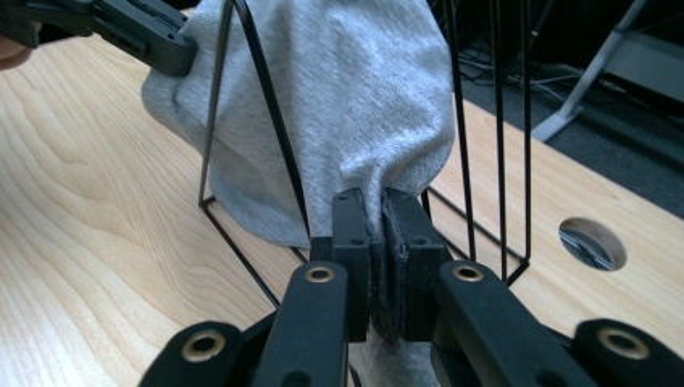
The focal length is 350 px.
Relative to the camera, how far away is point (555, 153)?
13.40 inches

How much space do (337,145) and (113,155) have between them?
256mm

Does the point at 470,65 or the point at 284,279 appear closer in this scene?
the point at 284,279

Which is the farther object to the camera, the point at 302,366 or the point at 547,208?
the point at 547,208

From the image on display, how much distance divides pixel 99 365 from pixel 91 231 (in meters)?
0.098

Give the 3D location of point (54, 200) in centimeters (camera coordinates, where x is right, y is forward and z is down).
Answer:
(-21.6, 26.2, 0.6)

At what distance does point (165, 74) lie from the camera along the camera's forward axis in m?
0.187

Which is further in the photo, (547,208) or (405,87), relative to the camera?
(547,208)

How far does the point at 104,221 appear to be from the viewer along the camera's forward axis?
0.832 feet

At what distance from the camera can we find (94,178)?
0.279 m

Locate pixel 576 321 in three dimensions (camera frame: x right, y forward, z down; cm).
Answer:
(15.6, 23.1, 8.5)

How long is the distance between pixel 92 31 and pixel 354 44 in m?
0.142

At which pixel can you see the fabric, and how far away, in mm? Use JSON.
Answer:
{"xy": [355, 105], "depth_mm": 126}

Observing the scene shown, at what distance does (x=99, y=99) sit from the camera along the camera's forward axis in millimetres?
344

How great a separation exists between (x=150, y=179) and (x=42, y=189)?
0.078m

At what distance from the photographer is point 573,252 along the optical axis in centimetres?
27.3

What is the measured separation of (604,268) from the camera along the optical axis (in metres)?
0.269

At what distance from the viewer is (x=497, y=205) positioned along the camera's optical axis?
0.291 meters
